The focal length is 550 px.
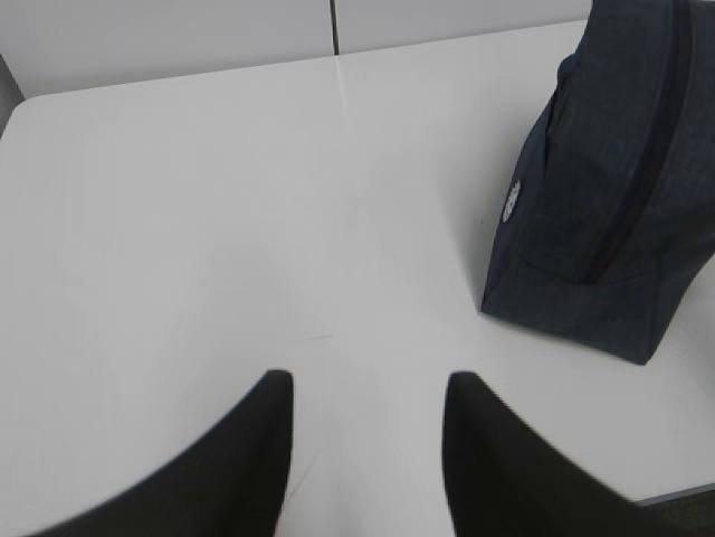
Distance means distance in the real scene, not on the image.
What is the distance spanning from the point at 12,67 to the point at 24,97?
0.056 metres

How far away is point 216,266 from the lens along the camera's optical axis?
46.5cm

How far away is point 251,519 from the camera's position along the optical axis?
0.271ft

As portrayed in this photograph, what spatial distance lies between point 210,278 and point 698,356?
0.367 m

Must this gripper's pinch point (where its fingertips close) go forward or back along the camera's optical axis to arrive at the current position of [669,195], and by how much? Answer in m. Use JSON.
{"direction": "forward", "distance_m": 0.151}

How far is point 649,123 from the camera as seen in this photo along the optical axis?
267 mm

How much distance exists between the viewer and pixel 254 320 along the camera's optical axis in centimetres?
42.6

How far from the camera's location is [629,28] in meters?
0.278

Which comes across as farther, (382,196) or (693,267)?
(382,196)

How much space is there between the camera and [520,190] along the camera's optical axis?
13.14 inches

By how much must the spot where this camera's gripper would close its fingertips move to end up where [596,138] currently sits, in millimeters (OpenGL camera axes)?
(116, 87, -154)

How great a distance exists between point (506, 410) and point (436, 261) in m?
0.353

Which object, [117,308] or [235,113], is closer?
[117,308]

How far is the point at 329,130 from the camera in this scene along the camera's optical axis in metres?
0.575

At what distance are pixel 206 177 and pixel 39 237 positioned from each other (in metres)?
0.157

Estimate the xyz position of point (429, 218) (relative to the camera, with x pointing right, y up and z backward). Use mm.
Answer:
(63, 28, -480)

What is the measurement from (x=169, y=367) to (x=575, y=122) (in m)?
0.316

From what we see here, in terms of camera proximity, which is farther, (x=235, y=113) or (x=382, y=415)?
(x=235, y=113)

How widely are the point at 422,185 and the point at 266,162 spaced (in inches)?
6.28

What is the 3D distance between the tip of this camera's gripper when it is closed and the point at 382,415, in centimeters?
26.0

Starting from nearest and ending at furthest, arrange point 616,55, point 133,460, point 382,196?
point 616,55 < point 133,460 < point 382,196

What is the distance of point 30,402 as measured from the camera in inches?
15.55

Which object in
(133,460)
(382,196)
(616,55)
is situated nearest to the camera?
(616,55)

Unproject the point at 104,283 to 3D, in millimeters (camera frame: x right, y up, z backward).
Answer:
(-211, -28, -462)

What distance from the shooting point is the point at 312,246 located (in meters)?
0.471

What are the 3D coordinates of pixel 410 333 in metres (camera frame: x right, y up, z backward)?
(0.039, -0.062, -0.407)

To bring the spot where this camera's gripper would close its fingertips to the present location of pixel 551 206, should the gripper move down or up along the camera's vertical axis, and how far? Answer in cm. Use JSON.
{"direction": "up", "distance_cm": 5.6}
